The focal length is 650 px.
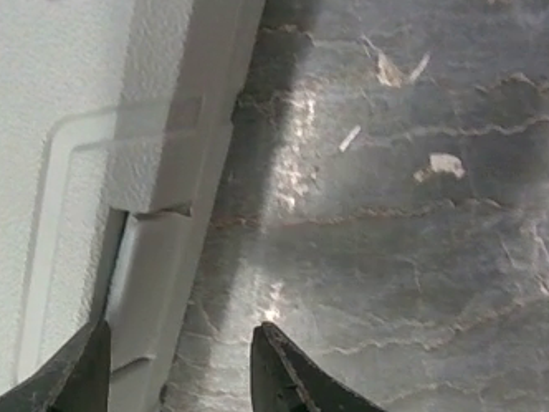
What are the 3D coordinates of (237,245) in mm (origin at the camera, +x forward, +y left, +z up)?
(181, 11, -11)

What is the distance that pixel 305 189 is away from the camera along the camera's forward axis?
0.171 meters

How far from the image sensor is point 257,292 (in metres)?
0.181

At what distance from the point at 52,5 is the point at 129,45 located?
2.0 centimetres

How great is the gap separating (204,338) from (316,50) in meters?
0.087

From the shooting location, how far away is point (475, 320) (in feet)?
0.535

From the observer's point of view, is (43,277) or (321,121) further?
(321,121)

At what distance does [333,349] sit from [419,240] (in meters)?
0.038

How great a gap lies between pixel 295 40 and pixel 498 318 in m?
0.083

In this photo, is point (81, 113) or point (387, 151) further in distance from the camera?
point (387, 151)

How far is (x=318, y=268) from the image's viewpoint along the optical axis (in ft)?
0.571

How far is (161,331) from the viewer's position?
17.0cm

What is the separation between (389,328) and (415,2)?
79 mm

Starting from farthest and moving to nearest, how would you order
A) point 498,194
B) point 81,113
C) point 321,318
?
point 321,318, point 498,194, point 81,113

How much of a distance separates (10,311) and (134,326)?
0.101 feet

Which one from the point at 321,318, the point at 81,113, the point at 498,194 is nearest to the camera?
the point at 81,113

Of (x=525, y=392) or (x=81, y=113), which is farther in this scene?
(x=525, y=392)

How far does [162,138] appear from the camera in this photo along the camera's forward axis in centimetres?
13.5

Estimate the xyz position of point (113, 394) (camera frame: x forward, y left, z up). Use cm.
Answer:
(16.2, 4.2, -4.9)

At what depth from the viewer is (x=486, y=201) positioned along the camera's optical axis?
0.157m

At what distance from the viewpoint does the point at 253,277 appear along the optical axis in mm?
181

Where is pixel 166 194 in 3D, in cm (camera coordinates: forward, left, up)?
(14.4, 2.4, 0.3)

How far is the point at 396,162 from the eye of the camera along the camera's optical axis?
0.533ft
